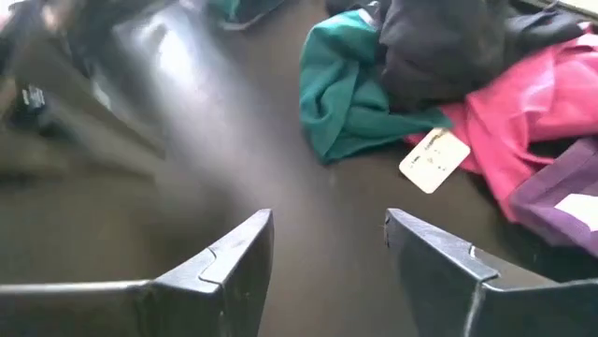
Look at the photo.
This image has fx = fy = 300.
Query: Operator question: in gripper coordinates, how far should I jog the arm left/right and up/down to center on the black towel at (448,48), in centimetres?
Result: In the end effector's frame, pointing the fingers straight at the black towel at (448,48) calls for a shift of 9.8 centimetres right and 6.1 centimetres up.
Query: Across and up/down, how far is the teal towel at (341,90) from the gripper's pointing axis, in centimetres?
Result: To center the teal towel at (341,90) on the tool axis, the gripper moves 2.1 centimetres right and 2.7 centimetres up.
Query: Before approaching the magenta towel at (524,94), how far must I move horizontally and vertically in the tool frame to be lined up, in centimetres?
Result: To line the gripper up with the magenta towel at (524,94) in its own frame, it should move 15.7 centimetres right and 2.9 centimetres up.
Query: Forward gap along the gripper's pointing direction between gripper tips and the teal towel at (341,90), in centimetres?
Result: The along-axis distance from the fingertips to the teal towel at (341,90) works out to 17.8 centimetres.
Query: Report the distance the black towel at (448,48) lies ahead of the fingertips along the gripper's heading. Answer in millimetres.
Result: Only counting the approach direction, the black towel at (448,48) is forward of the fingertip plane by 149 millimetres.
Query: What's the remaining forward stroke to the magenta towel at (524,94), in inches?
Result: In the gripper's forward direction, the gap from the tips to the magenta towel at (524,94) measures 5.5 inches.
